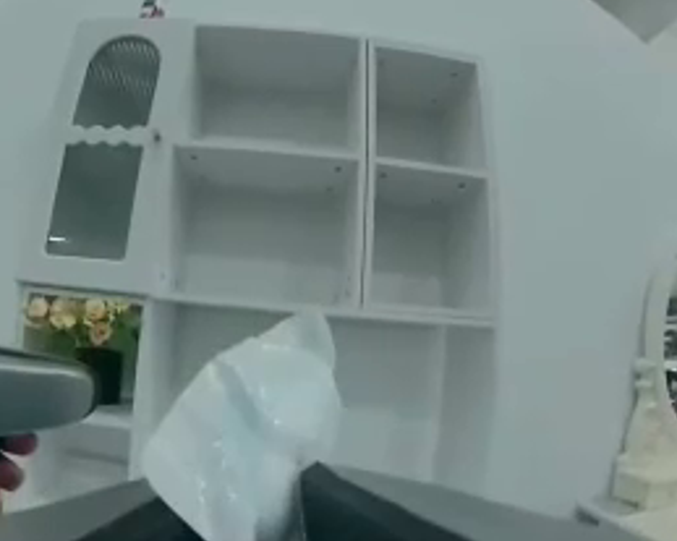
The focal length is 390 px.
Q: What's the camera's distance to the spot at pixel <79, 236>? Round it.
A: Its depth is about 68 centimeters.
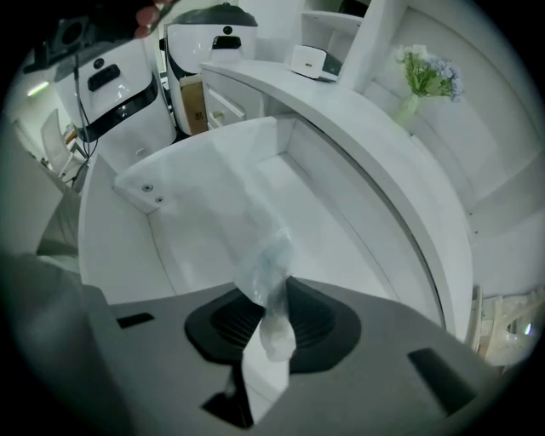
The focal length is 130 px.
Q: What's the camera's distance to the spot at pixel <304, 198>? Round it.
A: Its depth is about 22 centimeters.
